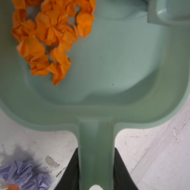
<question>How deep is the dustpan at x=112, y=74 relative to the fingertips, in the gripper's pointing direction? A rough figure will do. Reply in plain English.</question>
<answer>Measured along the approach axis, the fingertips are short of the dustpan at x=112, y=74 by 4 cm.</answer>
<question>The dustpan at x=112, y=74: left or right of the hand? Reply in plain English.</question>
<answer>Measured against the claw, the dustpan at x=112, y=74 lies right.</answer>
